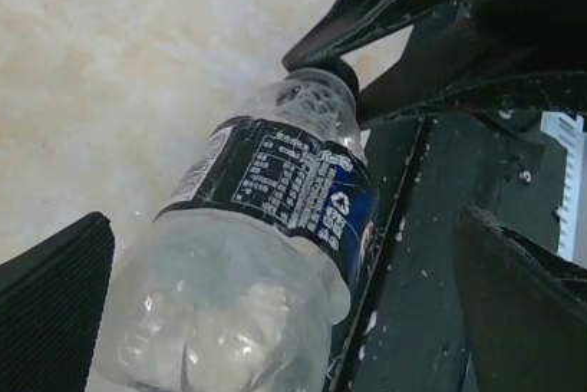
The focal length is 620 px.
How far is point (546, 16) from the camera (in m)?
0.216
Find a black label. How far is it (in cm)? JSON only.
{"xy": [280, 177], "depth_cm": 16.8}
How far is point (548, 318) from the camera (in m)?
0.098
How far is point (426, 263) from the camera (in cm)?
37.0
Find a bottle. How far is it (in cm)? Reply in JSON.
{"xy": [241, 272], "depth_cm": 14.2}
